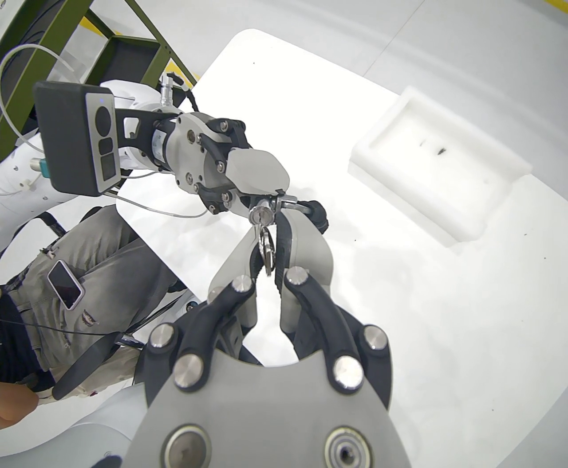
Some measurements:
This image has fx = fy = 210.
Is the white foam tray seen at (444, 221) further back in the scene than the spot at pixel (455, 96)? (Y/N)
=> N.
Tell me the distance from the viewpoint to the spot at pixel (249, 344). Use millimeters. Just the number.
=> 434
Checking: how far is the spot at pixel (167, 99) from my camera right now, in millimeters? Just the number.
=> 228
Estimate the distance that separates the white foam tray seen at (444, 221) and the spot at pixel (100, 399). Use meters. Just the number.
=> 1.970
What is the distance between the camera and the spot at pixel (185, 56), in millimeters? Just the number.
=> 1365
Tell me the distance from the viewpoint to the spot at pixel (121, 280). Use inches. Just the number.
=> 23.9
